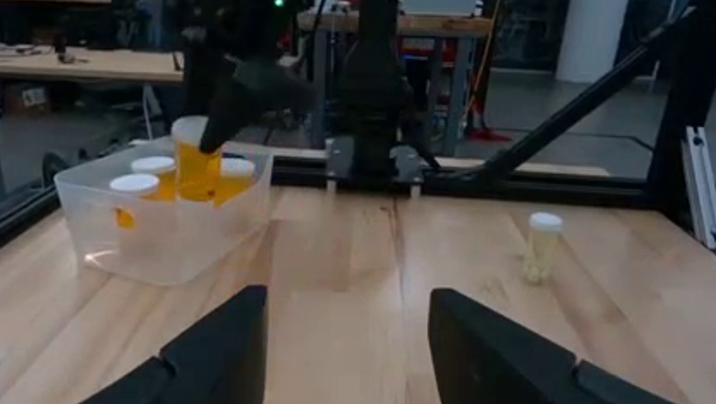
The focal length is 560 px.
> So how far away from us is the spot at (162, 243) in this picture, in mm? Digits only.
458
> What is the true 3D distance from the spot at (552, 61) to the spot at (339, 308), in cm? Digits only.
559.5
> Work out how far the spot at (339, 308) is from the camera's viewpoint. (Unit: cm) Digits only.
45.6
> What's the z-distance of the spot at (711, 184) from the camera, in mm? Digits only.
665
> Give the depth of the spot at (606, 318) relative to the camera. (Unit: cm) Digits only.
47.7
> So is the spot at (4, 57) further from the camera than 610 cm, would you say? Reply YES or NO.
NO
